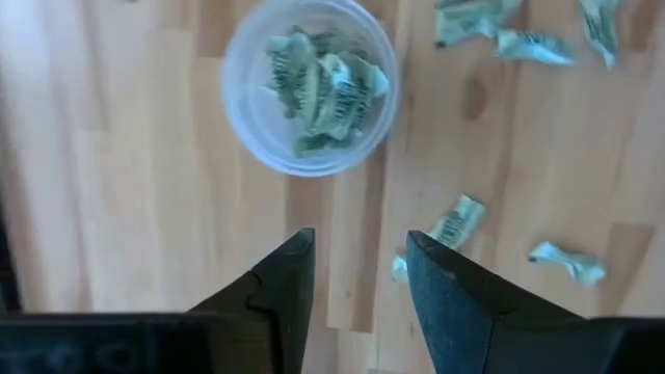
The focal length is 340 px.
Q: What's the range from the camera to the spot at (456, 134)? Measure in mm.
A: About 272 mm from the camera.
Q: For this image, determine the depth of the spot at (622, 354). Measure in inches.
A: Estimated at 1.5 in.
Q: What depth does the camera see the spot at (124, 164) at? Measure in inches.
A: Somewhere near 12.6 in.
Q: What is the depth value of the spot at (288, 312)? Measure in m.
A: That's 0.075 m.
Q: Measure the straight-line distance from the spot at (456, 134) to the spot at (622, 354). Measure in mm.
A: Best guess: 251 mm.
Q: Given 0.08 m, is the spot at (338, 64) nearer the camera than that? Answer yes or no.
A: No.
